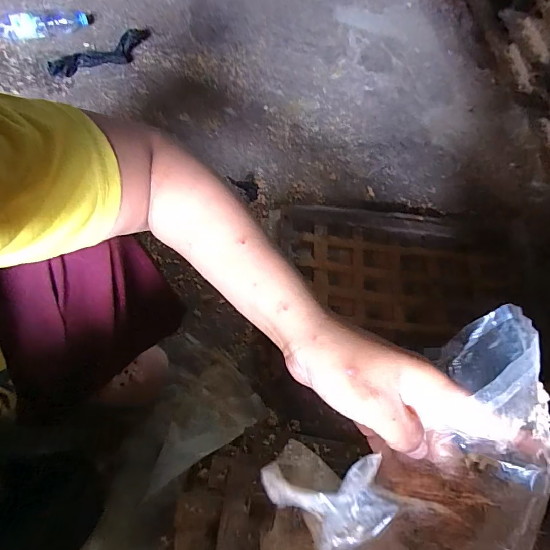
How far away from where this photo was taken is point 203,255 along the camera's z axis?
304 mm

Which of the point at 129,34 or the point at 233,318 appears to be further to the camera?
the point at 129,34

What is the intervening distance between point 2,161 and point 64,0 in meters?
1.342

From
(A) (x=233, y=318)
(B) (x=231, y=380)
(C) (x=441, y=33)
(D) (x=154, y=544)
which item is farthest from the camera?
(C) (x=441, y=33)

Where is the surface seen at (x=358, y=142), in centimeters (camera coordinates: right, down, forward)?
(24.4, -38.6, 110.8)

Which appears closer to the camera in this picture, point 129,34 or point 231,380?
point 231,380

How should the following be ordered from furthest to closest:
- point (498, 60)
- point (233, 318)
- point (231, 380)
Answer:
point (498, 60) > point (233, 318) > point (231, 380)

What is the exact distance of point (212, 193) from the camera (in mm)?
309

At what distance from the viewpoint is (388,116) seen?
3.846 feet

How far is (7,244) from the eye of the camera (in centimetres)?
23.4

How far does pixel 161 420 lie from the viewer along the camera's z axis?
2.138ft

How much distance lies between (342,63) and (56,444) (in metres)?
1.324

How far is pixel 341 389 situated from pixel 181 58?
1.268 metres

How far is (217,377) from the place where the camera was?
67.5 centimetres

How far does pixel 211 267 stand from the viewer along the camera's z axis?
304mm

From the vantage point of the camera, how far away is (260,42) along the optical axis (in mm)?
1340

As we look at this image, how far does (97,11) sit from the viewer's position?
1.212 m

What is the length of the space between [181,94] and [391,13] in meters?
0.904

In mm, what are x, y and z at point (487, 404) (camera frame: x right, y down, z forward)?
(122, 74, 219)

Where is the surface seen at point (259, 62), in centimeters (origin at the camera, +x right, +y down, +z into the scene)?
(-5.3, -70.7, 126.9)

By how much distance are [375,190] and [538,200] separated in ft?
1.248

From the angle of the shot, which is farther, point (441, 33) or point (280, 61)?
point (441, 33)

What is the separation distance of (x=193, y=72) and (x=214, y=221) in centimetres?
107.0
